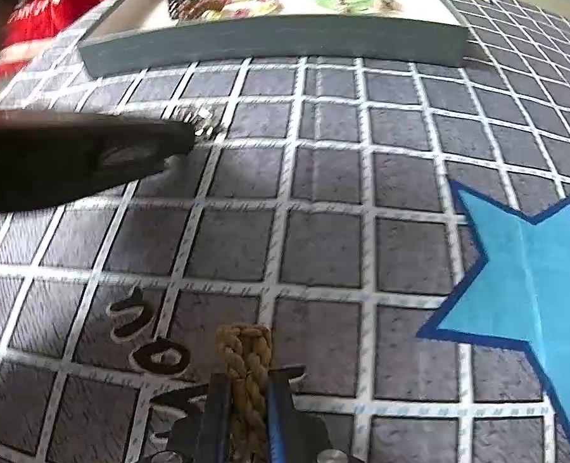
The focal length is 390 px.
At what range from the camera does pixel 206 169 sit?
0.638 feet

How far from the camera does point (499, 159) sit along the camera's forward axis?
0.645 ft

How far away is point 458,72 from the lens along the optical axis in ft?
0.834

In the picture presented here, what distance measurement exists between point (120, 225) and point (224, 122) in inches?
3.37

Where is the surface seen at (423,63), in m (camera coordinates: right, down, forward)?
(0.105, -0.128, 0.261)

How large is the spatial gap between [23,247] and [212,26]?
0.188 metres

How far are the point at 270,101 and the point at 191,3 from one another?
0.166 m

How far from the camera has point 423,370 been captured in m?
0.130

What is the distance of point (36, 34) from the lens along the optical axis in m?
0.823

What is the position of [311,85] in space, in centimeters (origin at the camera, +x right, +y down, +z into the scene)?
(1.8, -9.3, 23.7)

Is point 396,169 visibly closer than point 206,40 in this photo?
Yes

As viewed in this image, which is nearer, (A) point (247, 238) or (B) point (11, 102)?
(A) point (247, 238)

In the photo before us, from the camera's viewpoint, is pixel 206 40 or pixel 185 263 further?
pixel 206 40

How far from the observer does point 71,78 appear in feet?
0.933

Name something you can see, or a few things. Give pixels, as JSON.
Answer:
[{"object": "brown braided bracelet", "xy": [246, 356]}]

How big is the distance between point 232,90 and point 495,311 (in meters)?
0.196

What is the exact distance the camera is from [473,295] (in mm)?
147

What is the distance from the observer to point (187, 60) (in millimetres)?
264
